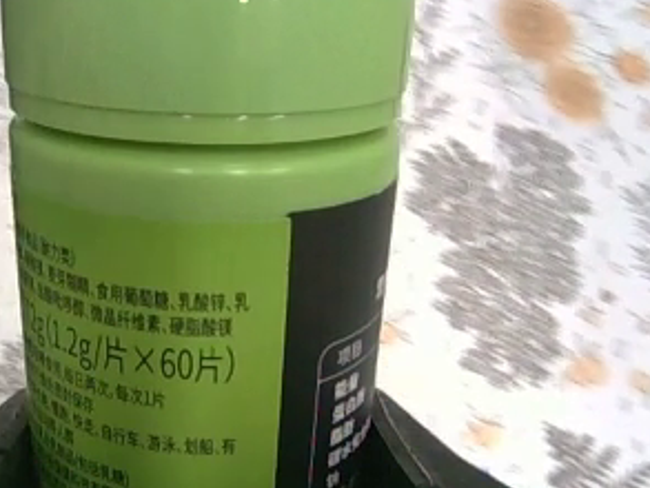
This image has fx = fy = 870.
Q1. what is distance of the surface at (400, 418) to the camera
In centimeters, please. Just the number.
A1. 12.8

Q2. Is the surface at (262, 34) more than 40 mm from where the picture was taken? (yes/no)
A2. yes

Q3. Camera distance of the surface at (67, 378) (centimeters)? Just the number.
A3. 10.1

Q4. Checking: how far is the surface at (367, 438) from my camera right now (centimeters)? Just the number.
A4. 12.5

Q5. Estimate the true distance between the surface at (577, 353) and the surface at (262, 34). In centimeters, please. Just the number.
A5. 34.5

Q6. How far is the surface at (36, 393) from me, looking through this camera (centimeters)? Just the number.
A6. 11.0

